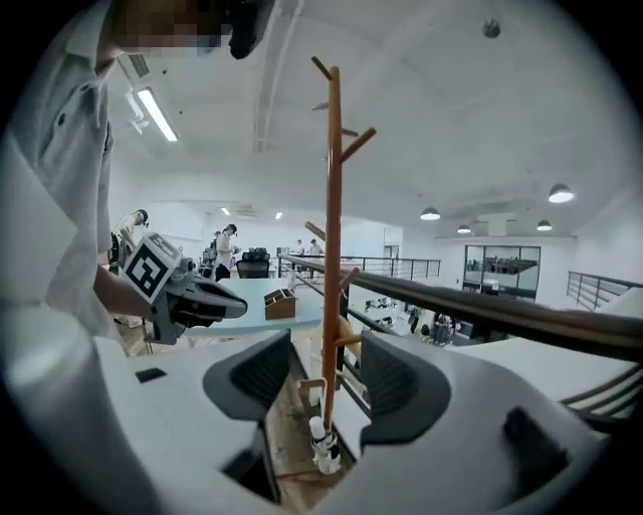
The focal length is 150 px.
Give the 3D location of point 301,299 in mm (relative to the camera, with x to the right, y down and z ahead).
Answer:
(-162, 307, 1084)

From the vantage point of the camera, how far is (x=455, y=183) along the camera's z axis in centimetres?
286.2

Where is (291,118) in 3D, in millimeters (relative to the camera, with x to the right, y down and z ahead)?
(-559, -2421, 2064)

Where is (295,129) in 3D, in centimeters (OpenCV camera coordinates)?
(-52.4, -238.7, 231.2)

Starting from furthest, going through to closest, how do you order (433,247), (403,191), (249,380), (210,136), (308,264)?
(433,247), (403,191), (210,136), (308,264), (249,380)

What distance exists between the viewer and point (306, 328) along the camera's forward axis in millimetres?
771

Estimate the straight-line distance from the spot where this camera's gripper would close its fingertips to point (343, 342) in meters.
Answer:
0.220

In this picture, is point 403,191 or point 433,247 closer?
point 403,191

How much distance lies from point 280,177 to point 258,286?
9.418 feet

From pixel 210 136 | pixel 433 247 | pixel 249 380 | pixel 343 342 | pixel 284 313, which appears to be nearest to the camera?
pixel 249 380

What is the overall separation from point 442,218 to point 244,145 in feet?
20.992

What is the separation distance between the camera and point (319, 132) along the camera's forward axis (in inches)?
93.37

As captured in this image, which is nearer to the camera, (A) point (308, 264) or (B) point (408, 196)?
(A) point (308, 264)

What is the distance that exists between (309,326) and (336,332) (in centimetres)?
53.9

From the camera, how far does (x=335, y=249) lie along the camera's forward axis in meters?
0.299

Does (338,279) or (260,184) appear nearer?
(338,279)

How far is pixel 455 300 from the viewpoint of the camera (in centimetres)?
32.5

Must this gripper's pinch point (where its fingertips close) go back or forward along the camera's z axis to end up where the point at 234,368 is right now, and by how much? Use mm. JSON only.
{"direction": "back", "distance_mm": 57}

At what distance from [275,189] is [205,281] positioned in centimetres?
363.3

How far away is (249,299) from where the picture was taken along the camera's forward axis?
1.034 metres

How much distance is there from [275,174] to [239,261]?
2222 mm

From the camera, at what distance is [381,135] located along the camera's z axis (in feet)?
7.413

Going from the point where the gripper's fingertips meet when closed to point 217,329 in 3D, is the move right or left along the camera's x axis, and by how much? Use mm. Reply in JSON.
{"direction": "left", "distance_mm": 497}

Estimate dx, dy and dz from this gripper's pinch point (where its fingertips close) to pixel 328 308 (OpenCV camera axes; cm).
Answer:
(1.5, 4.9, 18.9)

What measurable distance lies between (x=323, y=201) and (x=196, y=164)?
10.678 feet

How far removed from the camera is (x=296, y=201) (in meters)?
3.611

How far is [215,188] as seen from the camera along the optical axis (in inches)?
115.50
